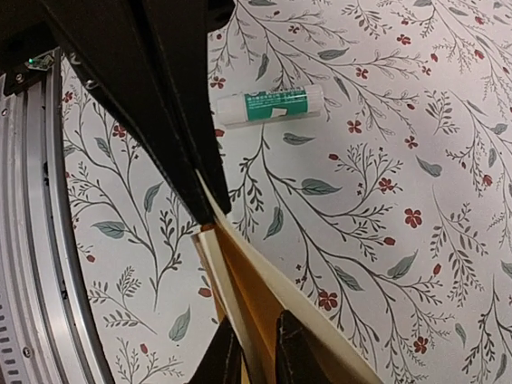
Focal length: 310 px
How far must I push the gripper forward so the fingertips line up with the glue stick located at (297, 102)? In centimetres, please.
18.4 cm
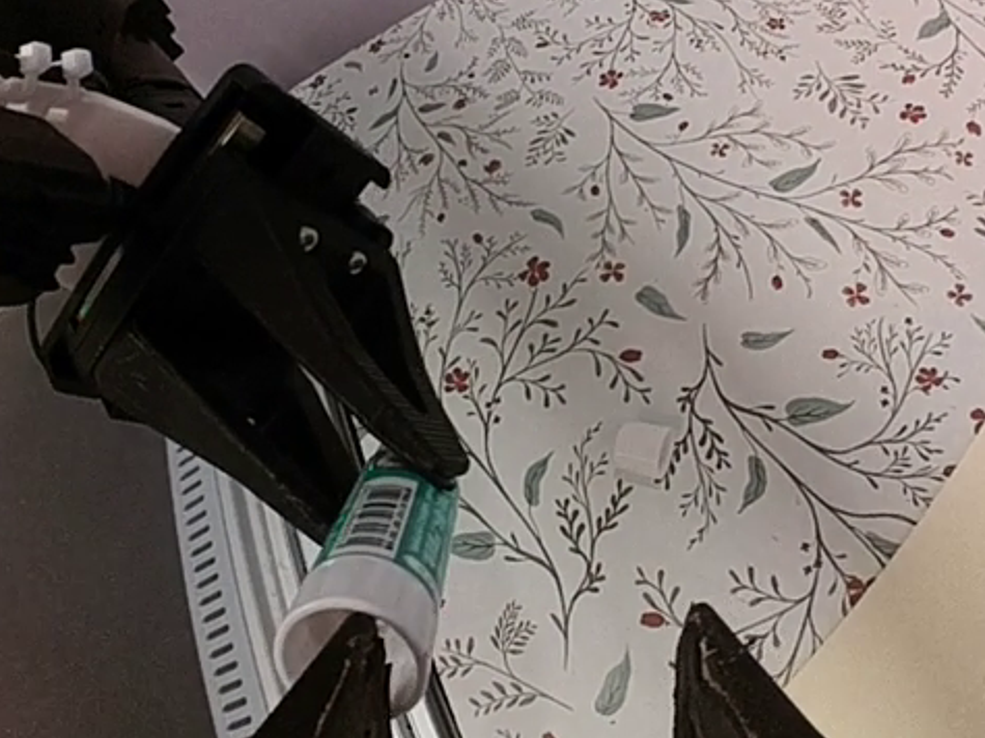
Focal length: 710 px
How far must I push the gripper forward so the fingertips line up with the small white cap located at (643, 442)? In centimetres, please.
18.3 cm
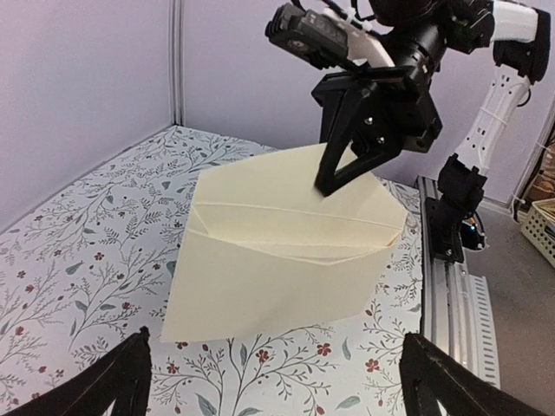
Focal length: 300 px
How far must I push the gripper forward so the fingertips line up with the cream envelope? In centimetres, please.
10.3 cm
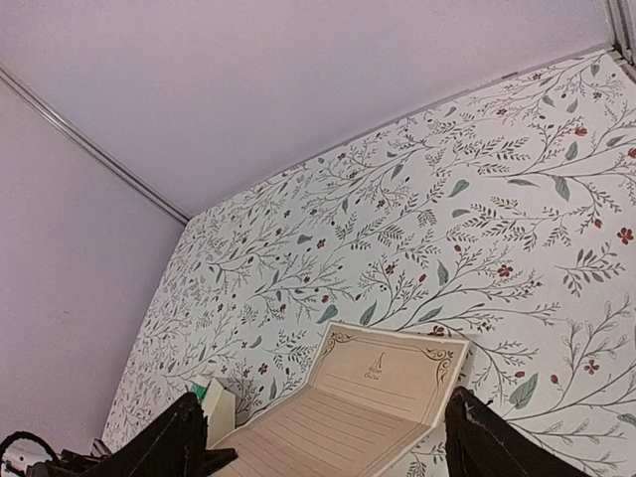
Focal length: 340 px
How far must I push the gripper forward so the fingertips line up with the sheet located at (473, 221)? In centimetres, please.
26.1 cm
